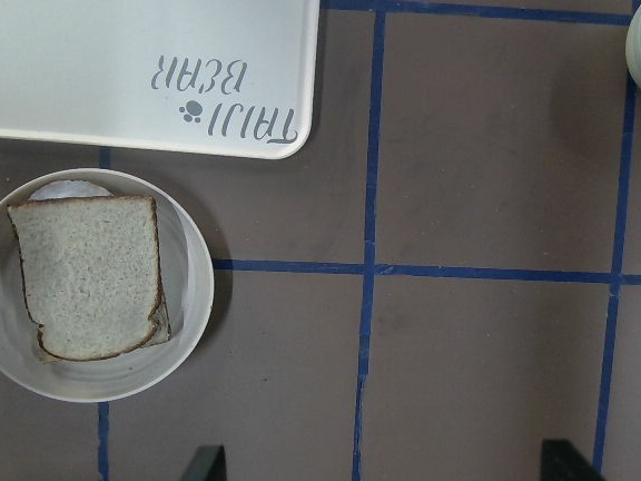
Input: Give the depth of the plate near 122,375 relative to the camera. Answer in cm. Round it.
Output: About 47 centimetres
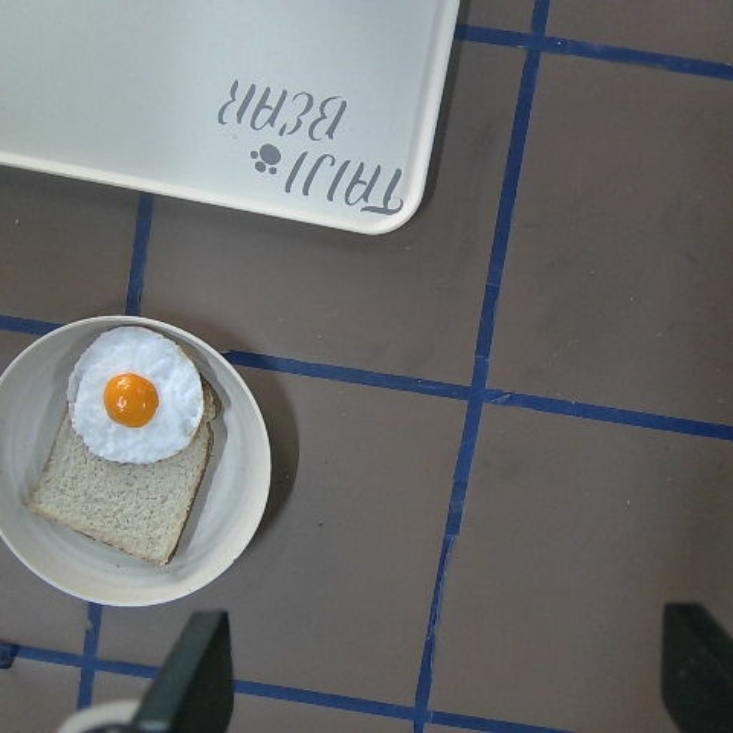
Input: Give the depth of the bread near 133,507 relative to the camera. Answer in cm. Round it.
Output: About 49 centimetres
